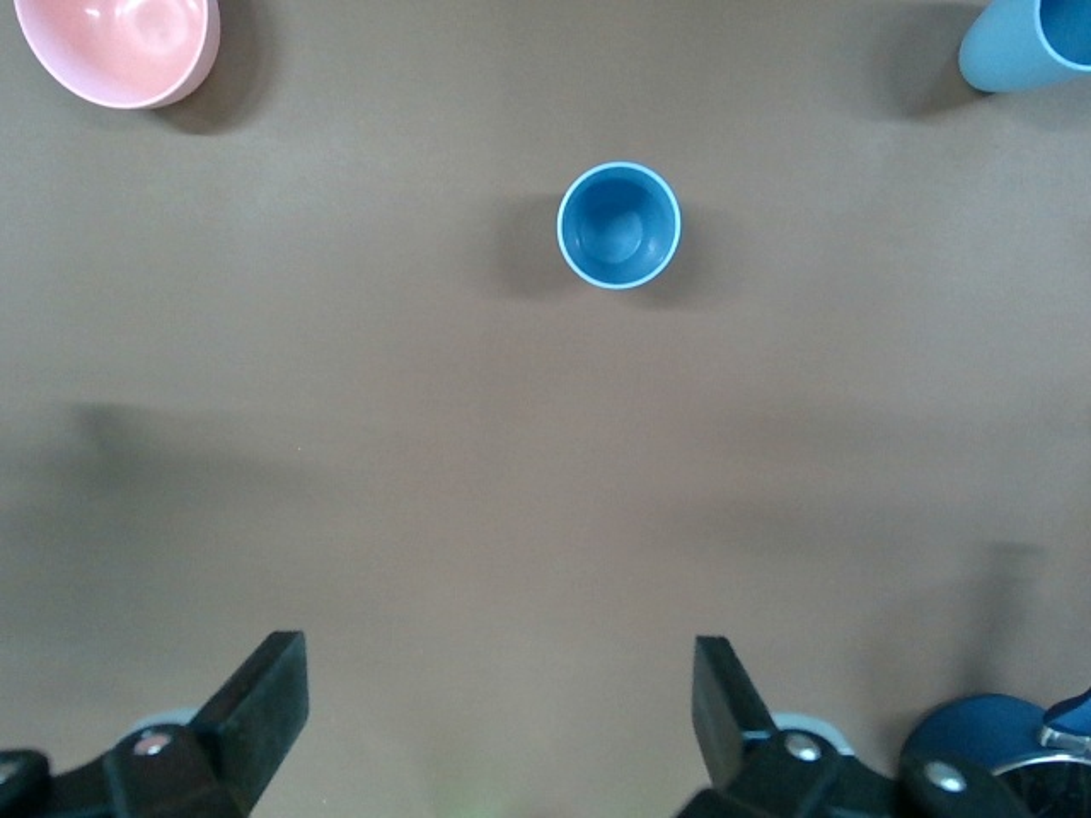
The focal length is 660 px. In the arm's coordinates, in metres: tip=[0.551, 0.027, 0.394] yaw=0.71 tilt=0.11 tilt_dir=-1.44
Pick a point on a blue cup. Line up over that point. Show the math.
Blue cup: at (619, 217)
Spot straight below the gripper: (560, 385)
Gap right in the image ≈ 0.048 m
Gap up in the image ≈ 0.136 m
Image right, in the arm's axes = (cos(yaw), sin(yaw)) = (cos(0.71), sin(0.71)) = (0.758, 0.652)
Image up, in the arm's axes = (-sin(yaw), cos(yaw)) = (-0.652, 0.758)
Move = gap right · image right + gap up · image up = 0.048 · (0.758, 0.652) + 0.136 · (-0.652, 0.758) = (-0.052, 0.134) m
New position = tip + move = (0.551, 0.027) + (-0.052, 0.134) = (0.499, 0.161) m
Length of the move = √((-0.052)² + 0.134²) = 0.144 m
Lined up before the move (within 0.02 m)? 0.144 ≥ 0.02, so no
